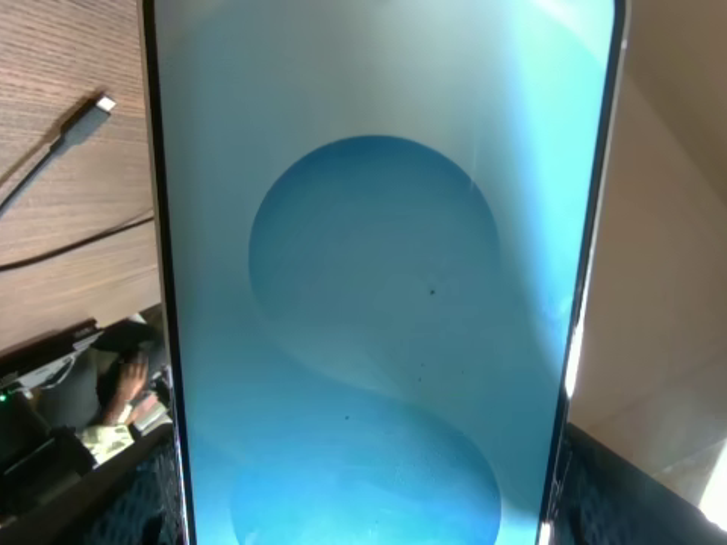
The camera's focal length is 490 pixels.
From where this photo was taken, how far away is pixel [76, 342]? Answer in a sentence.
The depth of pixel [76, 342] is 57.7 centimetres.
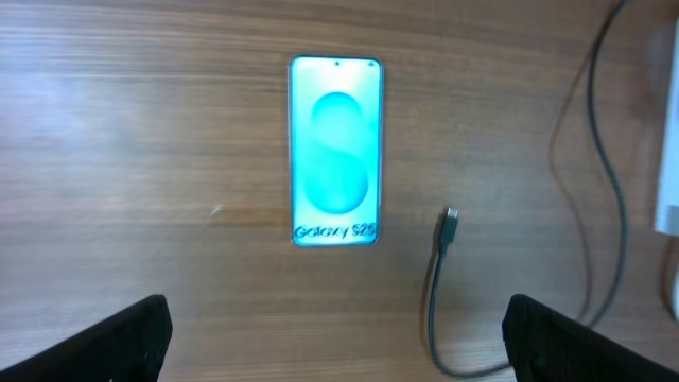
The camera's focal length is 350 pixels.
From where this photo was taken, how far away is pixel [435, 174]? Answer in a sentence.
The depth of pixel [435, 174] is 29.2 centimetres.
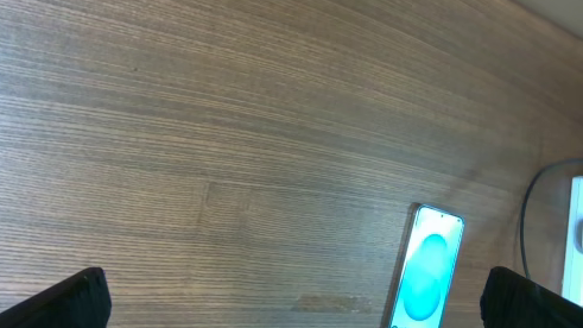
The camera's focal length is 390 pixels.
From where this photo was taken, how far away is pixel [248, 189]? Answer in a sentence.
The depth of pixel [248, 189] is 33.8 centimetres.
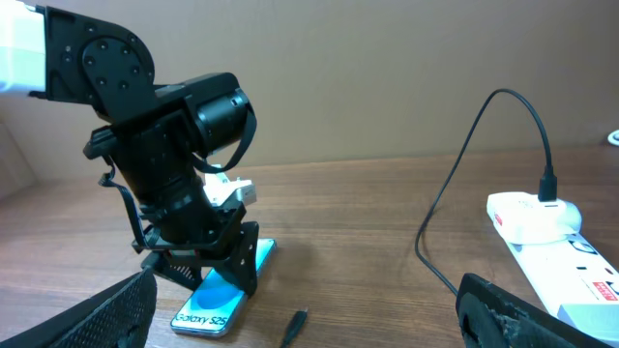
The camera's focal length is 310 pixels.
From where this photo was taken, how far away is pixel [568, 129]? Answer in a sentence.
The depth of pixel [568, 129] is 52.6 centimetres.
